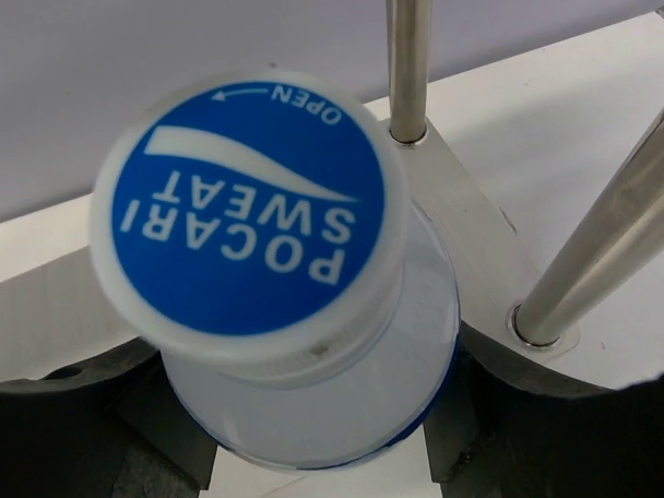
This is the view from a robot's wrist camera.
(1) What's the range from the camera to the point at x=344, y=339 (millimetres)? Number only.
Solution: 53
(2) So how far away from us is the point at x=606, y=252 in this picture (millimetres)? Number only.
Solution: 138
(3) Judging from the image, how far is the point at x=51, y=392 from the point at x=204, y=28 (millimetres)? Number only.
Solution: 315
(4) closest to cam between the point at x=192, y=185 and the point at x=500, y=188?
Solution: point at x=192, y=185
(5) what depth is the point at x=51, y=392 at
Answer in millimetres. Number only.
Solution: 57
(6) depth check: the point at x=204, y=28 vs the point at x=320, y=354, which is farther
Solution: point at x=204, y=28
